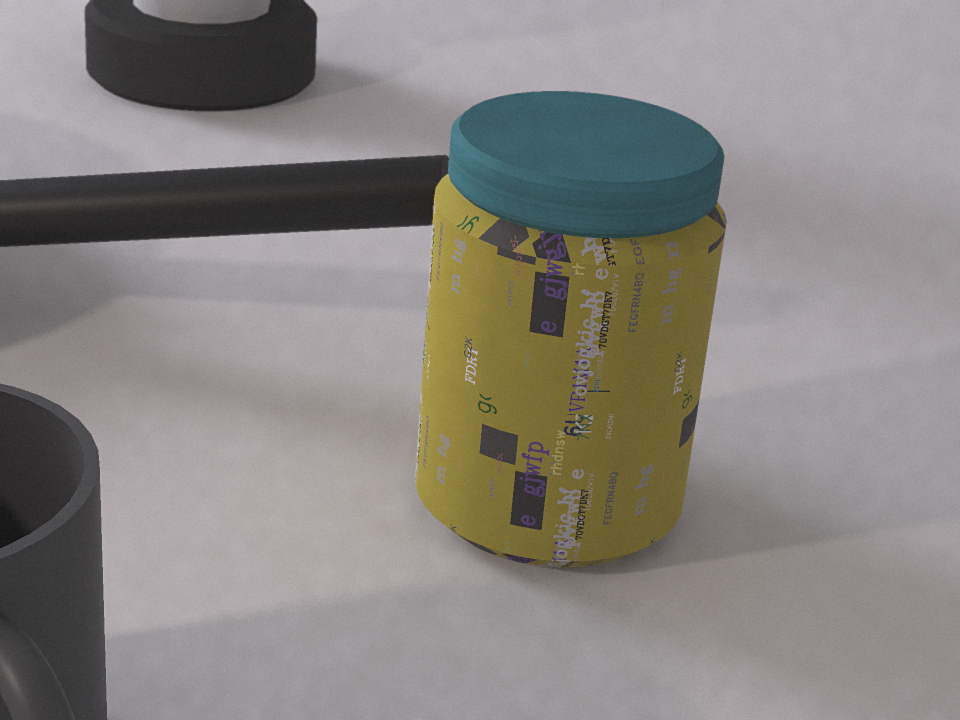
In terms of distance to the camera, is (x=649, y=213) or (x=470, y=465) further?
(x=470, y=465)

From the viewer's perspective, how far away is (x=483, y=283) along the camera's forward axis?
0.435 meters

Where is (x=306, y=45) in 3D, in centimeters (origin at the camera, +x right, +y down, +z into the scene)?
(-8.0, -14.5, 79.1)

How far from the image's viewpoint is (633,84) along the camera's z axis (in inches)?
33.65

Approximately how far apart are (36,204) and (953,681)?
31.4cm

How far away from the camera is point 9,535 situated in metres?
0.391

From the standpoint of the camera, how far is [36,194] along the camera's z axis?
0.550 metres

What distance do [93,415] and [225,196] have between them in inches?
3.12

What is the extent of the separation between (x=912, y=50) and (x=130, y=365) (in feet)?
1.816

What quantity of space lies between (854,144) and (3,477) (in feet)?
1.700

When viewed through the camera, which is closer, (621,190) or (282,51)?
(621,190)

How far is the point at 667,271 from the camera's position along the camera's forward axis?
0.430 m

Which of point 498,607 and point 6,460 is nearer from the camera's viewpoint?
point 6,460

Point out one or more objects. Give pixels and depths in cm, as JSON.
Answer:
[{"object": "jar", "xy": [567, 324], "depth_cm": 43.0}]

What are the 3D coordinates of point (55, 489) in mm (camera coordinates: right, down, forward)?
(-93, 28, 376)

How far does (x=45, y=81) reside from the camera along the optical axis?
0.792 metres

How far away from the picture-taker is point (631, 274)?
425 mm

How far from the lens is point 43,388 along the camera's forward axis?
537 millimetres
